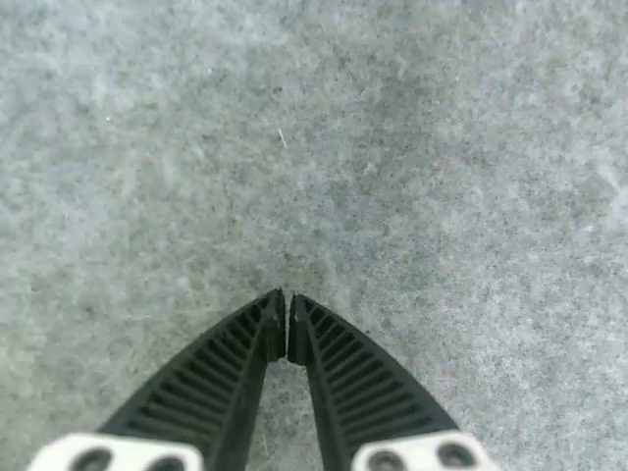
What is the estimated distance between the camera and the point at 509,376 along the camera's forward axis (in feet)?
0.474

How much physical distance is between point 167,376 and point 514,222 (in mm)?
116

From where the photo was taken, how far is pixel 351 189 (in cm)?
13.6

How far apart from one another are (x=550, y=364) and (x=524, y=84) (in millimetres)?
94

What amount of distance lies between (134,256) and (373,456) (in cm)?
8.4

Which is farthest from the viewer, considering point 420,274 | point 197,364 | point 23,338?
point 420,274

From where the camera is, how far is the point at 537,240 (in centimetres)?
14.9

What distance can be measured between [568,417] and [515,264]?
0.179ft

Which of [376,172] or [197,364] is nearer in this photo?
[197,364]

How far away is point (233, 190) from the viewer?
0.419 feet

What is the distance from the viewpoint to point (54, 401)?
0.117 meters

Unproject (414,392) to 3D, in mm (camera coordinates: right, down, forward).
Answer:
(18, 31, 89)

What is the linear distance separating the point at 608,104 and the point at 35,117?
0.599 feet

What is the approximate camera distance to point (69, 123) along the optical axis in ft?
0.393

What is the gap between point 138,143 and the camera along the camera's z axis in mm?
123

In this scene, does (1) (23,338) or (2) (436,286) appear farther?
(2) (436,286)

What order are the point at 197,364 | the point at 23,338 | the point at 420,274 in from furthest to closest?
the point at 420,274, the point at 23,338, the point at 197,364

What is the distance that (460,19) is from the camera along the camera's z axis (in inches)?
5.74

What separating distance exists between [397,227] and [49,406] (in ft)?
0.358

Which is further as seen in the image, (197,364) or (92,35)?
(92,35)

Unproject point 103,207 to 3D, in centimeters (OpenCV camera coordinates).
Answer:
(-6.0, -0.8, 12.1)

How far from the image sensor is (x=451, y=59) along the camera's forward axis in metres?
0.145

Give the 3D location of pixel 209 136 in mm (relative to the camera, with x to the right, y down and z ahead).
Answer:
(-33, -28, 127)
